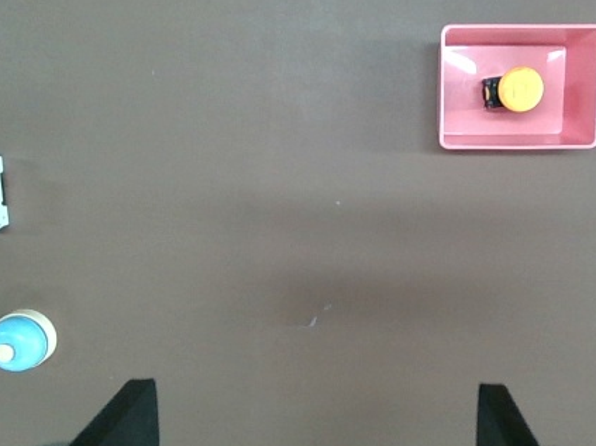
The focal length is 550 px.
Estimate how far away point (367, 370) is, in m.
0.602
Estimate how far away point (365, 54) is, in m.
0.548
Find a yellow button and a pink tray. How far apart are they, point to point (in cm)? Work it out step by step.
Yellow button: pixel (519, 87), depth ≈ 47.1 cm
Pink tray: pixel (562, 52), depth ≈ 54.6 cm
Offset in the image plane ≈ 8.4 cm
Depth offset = 54.6 - 47.1 = 7.5 cm
Straight-line distance = sqrt(offset in the image plane^2 + depth offset^2) = sqrt(8.4^2 + 7.5^2) = 11.3 cm
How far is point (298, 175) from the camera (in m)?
0.568
